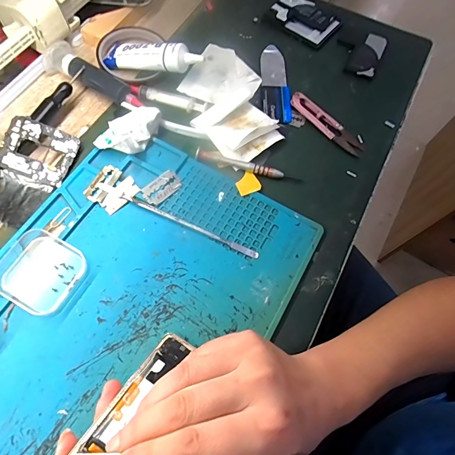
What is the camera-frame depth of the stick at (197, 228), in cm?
32.5
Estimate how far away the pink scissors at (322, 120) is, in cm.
38.2
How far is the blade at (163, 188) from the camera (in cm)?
33.8
